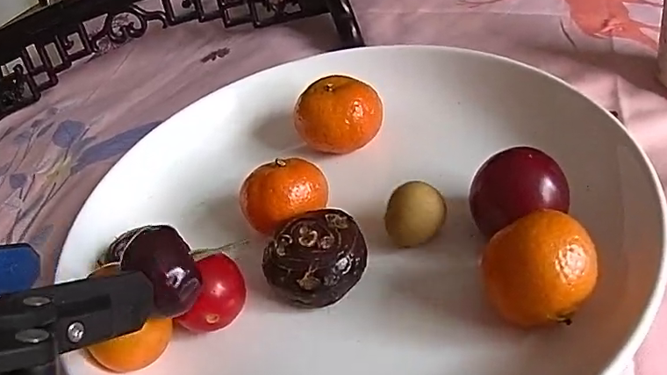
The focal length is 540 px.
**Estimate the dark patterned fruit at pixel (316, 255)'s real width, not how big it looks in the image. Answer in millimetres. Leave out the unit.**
40

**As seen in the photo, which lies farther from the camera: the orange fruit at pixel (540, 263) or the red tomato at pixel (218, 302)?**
red tomato

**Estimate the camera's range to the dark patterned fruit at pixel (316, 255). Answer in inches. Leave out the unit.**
7.8

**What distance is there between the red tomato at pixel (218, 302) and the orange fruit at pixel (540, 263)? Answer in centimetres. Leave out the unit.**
11.3

